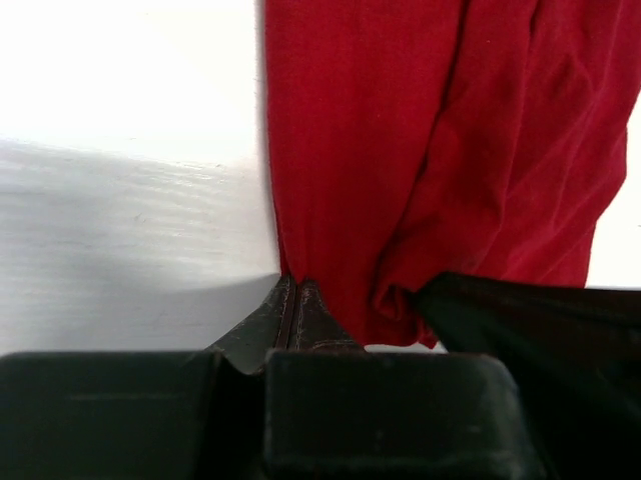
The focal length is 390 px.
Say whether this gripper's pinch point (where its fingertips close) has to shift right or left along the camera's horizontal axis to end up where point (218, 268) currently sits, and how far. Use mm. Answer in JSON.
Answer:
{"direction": "left", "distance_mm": 28}

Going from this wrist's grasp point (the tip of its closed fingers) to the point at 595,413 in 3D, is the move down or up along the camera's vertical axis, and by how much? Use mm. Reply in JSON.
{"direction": "down", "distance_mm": 20}

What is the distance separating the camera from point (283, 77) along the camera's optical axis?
0.125m

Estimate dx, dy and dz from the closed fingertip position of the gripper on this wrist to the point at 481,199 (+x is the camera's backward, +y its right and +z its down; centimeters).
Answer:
(-0.9, 7.4, -3.5)

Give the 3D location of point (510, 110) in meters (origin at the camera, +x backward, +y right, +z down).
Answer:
(-0.153, 0.077, -0.052)

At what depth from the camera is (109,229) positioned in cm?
11.9

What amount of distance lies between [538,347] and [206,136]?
11.1cm

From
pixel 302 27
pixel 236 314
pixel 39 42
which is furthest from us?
pixel 236 314

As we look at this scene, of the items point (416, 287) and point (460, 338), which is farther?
point (416, 287)

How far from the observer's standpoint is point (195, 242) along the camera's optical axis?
0.434 feet

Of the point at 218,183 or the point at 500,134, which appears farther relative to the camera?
the point at 500,134

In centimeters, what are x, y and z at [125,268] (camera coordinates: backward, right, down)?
(-12.5, -6.0, 0.8)

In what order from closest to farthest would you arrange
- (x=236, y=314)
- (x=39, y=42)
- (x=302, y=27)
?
(x=39, y=42) < (x=302, y=27) < (x=236, y=314)

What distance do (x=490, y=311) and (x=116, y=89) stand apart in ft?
0.407

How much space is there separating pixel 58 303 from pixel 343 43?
0.123 meters

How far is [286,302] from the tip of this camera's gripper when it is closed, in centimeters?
3.5

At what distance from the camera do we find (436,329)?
0.459 feet

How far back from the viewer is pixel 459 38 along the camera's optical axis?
148mm

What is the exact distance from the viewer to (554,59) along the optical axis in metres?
0.160

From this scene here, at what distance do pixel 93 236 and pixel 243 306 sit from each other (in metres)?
0.056

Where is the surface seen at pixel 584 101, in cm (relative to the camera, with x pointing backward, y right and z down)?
(-16.5, 11.5, -6.1)

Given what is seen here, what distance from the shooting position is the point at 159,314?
134mm

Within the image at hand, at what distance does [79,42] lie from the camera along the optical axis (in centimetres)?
10.3

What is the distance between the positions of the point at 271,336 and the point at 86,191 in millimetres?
72

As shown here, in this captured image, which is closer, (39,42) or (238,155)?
(39,42)

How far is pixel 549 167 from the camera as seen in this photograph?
0.572 ft
